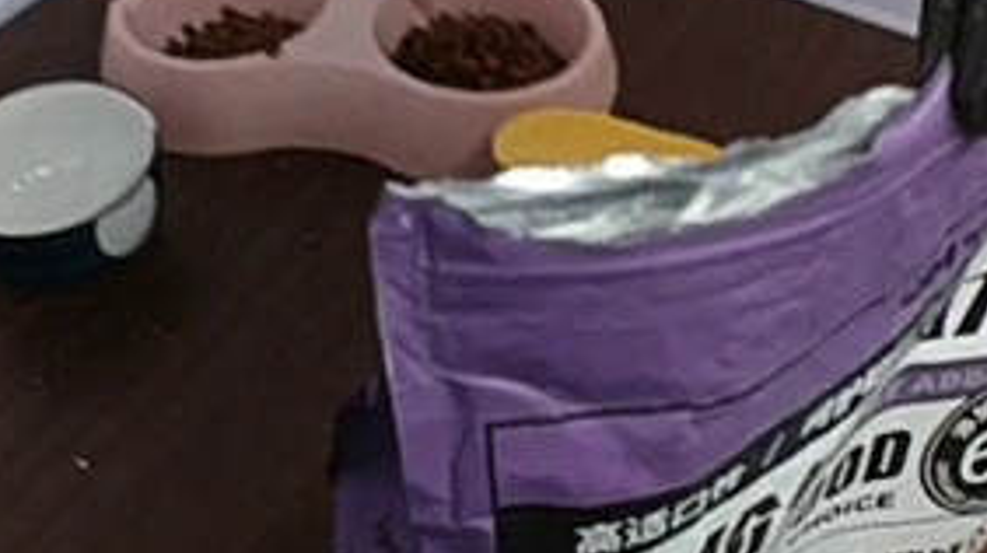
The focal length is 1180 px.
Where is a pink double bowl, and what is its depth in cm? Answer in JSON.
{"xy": [334, 89], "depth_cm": 62.2}
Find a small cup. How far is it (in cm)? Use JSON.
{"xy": [47, 176], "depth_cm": 56.9}
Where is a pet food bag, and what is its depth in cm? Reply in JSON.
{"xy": [701, 421], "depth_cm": 19.2}
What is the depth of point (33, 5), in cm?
74.2
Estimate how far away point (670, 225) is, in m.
0.171
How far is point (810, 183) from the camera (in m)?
0.178
